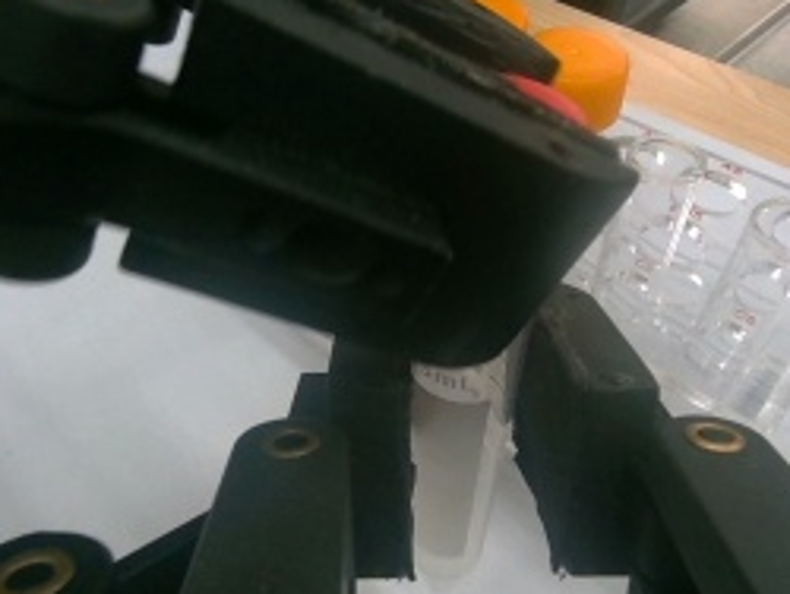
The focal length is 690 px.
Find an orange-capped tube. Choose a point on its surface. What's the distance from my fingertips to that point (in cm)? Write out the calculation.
Where the fingertips would meet: pixel (467, 384), depth ≈ 11.2 cm
Orange-capped tube: pixel (592, 55), depth ≈ 12.5 cm
Ahead = object depth - fingertip depth = 12.5 - 11.2 = 1.3 cm
Right of the fingertips ≈ 2.4 cm
Down from the fingertips ≈ -5.9 cm
Straight-line distance = √(ahead² + right² + down²) = √(1.3² + 2.4² + (-5.9)²) = 6.5 cm
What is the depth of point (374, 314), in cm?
6.3
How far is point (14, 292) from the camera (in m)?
0.253
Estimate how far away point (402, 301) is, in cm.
6.2
